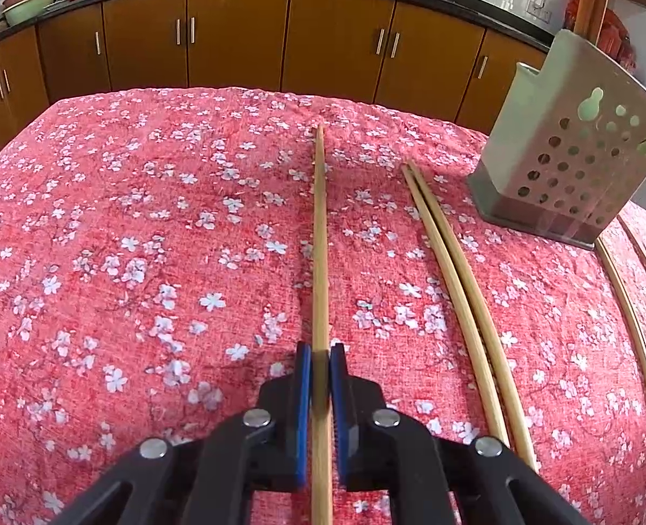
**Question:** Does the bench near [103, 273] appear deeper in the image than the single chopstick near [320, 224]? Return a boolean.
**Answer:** false

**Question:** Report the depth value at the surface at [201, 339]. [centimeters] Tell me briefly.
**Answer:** The surface at [201, 339] sits 12.7 centimeters from the camera.

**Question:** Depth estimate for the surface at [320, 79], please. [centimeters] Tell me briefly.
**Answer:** The range from the camera to the surface at [320, 79] is 116.2 centimeters.

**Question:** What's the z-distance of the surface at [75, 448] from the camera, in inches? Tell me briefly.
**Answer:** The camera is separated from the surface at [75, 448] by 3.4 inches.

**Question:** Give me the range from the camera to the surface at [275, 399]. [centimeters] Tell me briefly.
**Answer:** In camera coordinates, the surface at [275, 399] has a depth of 8.2 centimeters.

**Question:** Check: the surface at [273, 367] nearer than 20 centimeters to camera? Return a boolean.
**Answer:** true

